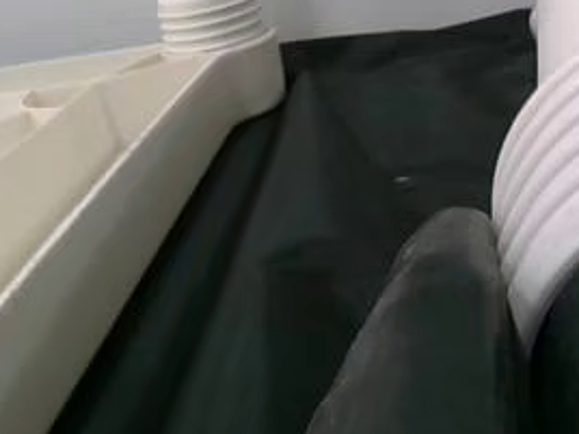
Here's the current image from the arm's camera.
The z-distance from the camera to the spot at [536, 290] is 7.1 centimeters.
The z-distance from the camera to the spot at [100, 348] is 29.1 centimeters.
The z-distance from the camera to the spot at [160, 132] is 37.7 centimeters.
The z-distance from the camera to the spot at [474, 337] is 6.5 centimeters.
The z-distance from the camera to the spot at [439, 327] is 6.7 centimeters.
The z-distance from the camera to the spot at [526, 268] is 7.4 centimeters.
